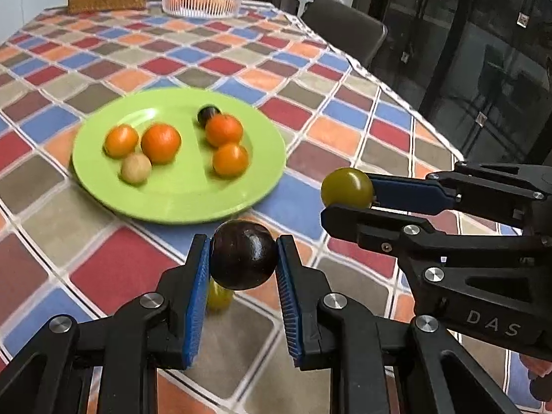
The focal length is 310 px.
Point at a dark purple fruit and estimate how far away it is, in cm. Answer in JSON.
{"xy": [244, 255], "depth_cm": 11.1}
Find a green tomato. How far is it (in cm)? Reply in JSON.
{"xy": [347, 185], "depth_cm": 15.0}
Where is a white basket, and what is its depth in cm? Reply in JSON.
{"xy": [205, 0], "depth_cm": 77.9}
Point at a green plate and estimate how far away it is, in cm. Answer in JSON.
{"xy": [183, 190], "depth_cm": 27.5}
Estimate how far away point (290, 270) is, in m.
0.10
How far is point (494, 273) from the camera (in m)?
0.08
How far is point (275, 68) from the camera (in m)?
0.55
